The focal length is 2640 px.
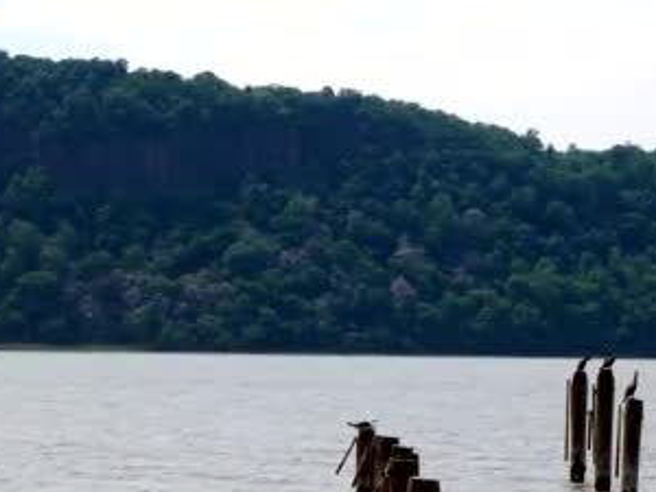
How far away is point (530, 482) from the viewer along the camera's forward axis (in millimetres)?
59814

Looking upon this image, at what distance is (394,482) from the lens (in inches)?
1330

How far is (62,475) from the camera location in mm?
59891

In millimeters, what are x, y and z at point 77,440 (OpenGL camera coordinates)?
(-7457, -5801, -78917)

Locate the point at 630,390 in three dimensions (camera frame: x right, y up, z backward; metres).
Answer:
(5.48, -2.61, -47.57)

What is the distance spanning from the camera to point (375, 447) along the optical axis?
153 ft

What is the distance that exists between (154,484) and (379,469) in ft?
47.3

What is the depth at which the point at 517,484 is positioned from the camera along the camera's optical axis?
194 feet

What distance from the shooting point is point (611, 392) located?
159 feet

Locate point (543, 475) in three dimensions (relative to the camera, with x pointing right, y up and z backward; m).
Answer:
(5.09, -5.43, -62.27)

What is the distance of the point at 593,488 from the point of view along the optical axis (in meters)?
54.2

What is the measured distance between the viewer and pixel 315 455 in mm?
70779

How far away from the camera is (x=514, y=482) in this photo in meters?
60.1
